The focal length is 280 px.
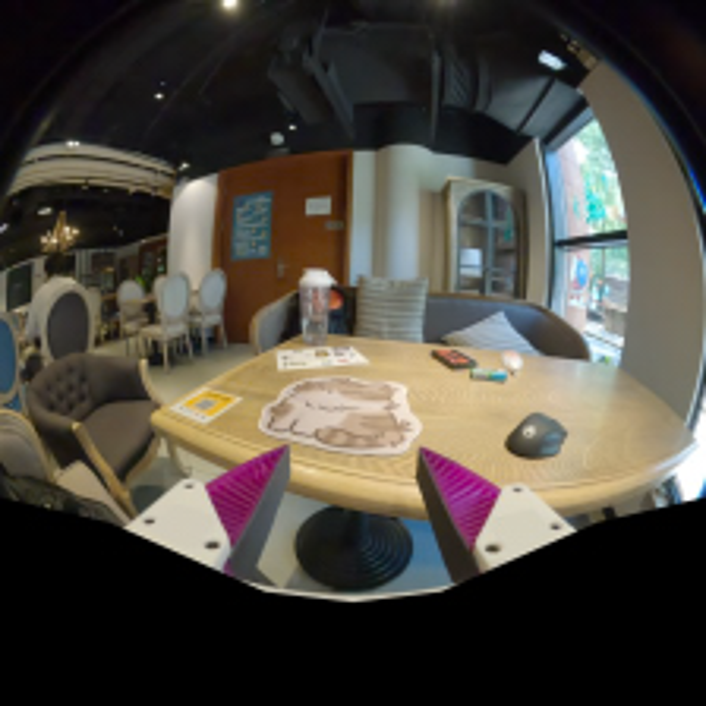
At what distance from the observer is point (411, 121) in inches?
80.62

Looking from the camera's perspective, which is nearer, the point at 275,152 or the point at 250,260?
the point at 275,152

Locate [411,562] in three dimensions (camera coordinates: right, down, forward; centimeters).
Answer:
(22.2, 81.0, 80.8)

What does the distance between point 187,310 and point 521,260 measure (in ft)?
11.696

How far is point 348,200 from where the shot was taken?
278.3 cm

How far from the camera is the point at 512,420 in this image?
395mm

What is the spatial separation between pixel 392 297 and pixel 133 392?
1503mm

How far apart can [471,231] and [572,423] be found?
253.8 centimetres

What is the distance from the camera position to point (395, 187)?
8.307 ft

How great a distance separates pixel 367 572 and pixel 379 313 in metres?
1.371

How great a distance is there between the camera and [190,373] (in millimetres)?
2552

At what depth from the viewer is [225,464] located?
323mm

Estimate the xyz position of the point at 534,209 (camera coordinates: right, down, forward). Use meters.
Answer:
(1.719, -1.354, 1.924)

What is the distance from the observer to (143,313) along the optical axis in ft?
9.270

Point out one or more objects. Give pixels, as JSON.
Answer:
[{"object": "wooden table", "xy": [600, 427]}]

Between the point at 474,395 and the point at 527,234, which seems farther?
the point at 527,234

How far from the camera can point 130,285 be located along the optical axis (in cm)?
267.4

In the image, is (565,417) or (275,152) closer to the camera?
(565,417)
